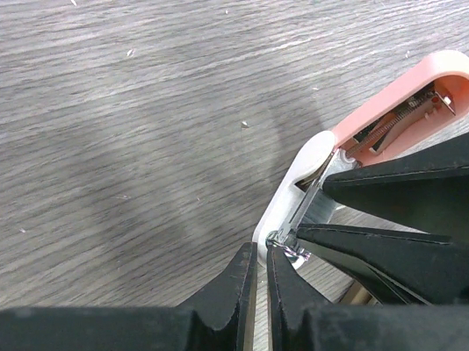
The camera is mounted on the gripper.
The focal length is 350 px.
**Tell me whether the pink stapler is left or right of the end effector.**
Right

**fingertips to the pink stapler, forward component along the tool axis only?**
31 millimetres

